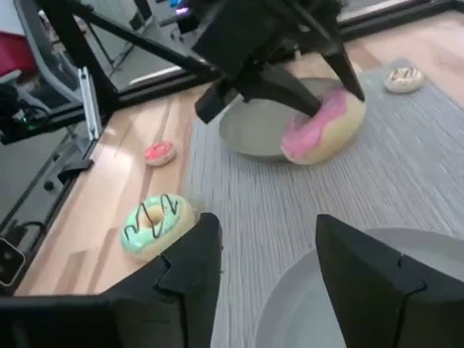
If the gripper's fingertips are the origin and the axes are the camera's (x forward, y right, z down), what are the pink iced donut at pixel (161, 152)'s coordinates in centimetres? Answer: (36.9, -12.5, -4.6)
